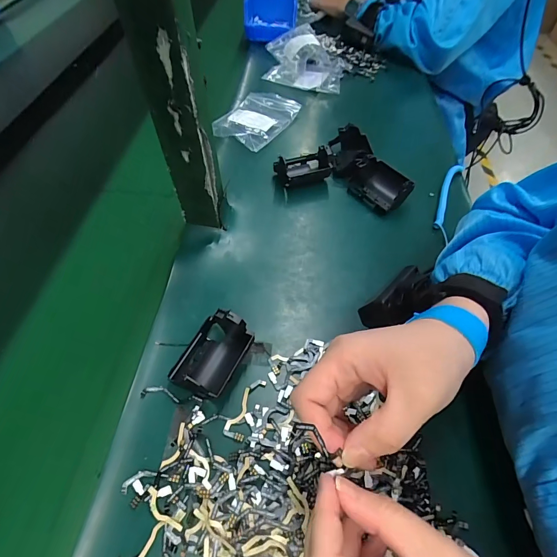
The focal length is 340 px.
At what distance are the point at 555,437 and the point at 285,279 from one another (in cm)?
25.1

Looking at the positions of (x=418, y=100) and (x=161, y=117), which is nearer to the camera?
(x=161, y=117)

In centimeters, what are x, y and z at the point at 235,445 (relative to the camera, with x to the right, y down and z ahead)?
(-3.4, 13.4, 27.7)

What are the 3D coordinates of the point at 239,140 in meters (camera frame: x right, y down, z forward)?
(-0.057, -0.203, 0.505)

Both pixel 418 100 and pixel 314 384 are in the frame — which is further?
pixel 418 100

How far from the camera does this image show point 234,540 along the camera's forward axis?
0.772ft

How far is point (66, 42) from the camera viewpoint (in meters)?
0.991

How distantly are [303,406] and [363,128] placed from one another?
27.63 inches

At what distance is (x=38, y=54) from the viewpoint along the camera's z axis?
1026mm

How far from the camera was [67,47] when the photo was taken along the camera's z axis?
1.008 meters

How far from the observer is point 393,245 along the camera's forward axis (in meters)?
0.418

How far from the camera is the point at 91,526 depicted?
0.791ft

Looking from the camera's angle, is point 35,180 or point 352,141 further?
point 35,180

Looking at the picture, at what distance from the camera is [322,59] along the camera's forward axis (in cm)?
65.6

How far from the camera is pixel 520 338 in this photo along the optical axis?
0.744 feet

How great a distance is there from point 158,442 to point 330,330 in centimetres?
18.1

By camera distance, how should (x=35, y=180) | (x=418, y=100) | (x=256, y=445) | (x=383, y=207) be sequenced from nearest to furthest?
(x=256, y=445) → (x=383, y=207) → (x=35, y=180) → (x=418, y=100)

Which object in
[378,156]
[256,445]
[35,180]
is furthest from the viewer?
[378,156]

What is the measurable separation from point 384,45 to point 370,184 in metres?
0.432

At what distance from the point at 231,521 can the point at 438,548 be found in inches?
5.76

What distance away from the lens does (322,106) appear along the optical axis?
25.27 inches

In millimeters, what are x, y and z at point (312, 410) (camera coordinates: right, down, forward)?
(20, 76, 199)

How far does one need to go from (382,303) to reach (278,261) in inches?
5.79
